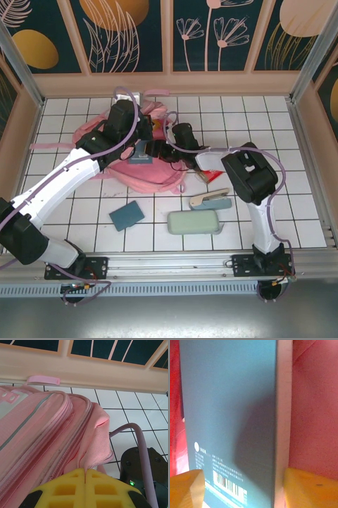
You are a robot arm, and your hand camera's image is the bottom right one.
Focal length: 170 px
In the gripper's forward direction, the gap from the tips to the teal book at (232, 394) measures 0.024 metres.
